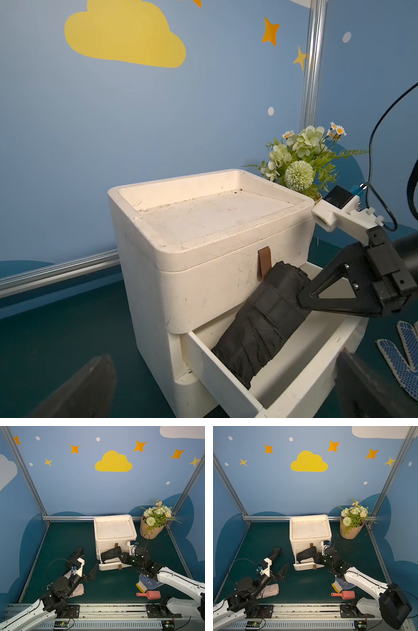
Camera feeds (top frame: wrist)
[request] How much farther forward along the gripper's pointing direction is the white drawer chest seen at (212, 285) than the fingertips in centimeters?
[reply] 12.4cm from the fingertips.
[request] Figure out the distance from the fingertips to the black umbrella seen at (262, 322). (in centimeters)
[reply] I estimate 17.5cm.
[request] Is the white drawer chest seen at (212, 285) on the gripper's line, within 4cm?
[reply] nope
